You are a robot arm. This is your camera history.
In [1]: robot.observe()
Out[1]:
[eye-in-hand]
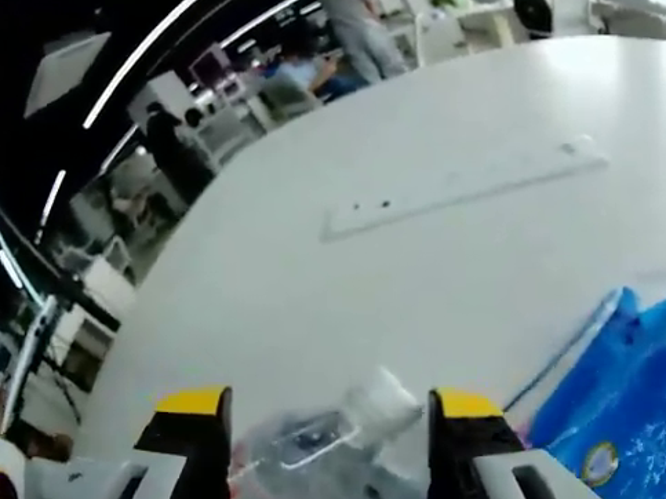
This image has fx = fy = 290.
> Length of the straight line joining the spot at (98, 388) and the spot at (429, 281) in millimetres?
519 mm
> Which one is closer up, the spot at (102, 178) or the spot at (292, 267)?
The spot at (292, 267)
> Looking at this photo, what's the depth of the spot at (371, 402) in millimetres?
107 mm
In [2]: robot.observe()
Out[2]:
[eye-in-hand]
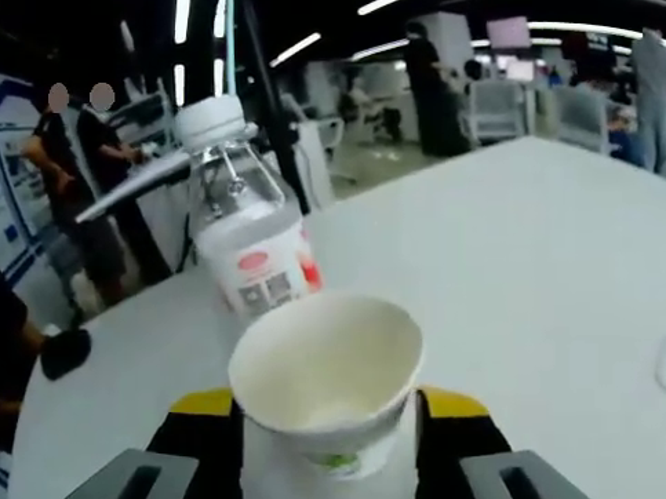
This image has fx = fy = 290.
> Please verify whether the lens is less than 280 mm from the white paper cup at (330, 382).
Yes
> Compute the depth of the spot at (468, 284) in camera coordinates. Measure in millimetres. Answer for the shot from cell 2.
233 mm
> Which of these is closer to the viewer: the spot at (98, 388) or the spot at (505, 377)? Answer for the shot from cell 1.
The spot at (505, 377)
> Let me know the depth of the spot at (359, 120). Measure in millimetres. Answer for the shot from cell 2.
4002 mm
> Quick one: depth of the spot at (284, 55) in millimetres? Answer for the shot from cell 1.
1923 mm
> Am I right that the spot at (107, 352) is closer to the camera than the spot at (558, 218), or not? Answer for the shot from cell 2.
Yes
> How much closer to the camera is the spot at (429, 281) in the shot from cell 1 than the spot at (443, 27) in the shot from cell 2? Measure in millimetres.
3037 mm
